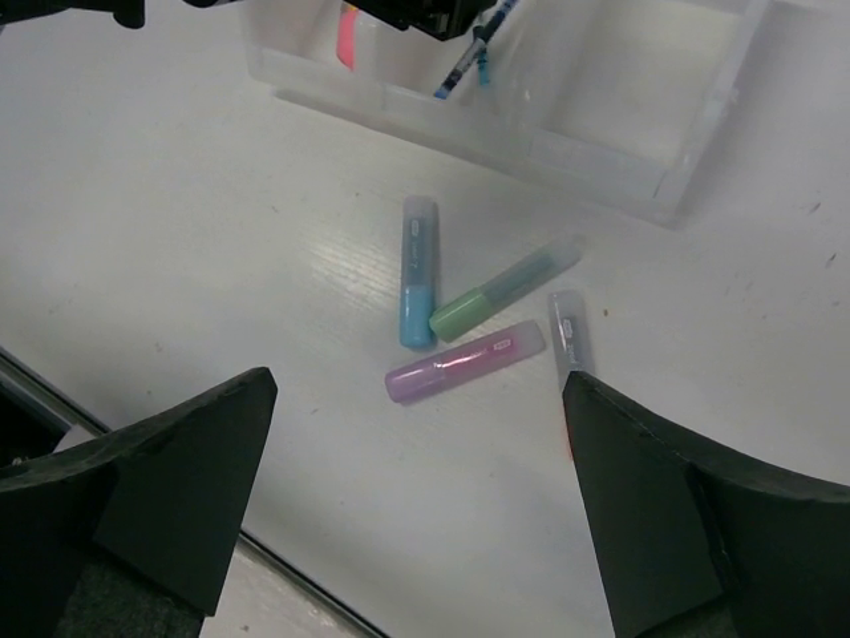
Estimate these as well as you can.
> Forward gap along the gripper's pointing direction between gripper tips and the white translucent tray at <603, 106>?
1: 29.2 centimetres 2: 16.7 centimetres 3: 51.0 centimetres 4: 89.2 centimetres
1: 29.2 centimetres
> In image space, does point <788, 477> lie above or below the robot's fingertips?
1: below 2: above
1: below
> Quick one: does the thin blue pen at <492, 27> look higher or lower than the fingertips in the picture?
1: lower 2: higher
2: higher
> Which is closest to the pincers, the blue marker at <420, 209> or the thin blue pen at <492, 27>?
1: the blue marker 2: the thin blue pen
1: the blue marker
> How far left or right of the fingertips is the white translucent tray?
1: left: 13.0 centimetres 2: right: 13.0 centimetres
2: right: 13.0 centimetres
